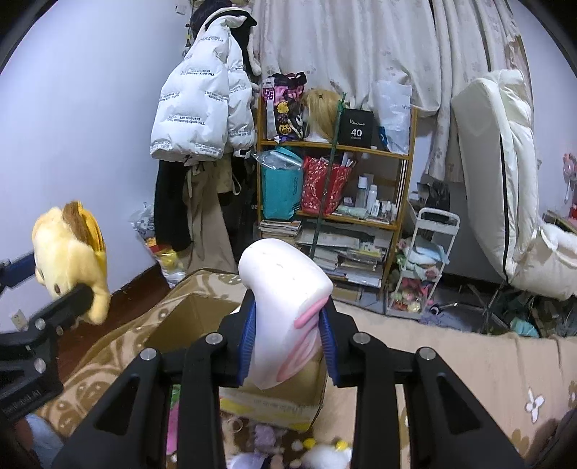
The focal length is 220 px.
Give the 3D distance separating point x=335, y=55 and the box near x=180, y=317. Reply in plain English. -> Approximately 49.9in.
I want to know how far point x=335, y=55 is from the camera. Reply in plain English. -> Roughly 32.9in from the viewpoint.
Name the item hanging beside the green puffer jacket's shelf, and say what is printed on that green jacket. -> The puffer jacket is white, not green; it has small dark lettering and hangs beside a shelf.
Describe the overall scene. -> This is a cluttered room with a tall shelf full of bags, papers and bottles, with clothes hanging to its left and curtains behind it. In the foreground, black gripper fingers are around a white and pink plush object above an open cardboard box. The box holds small toys and sits on a beige patterned blanket.
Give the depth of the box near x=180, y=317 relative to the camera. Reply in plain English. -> 12.7in from the camera.
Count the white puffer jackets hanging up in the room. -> There is one white puffer jacket hanging up.
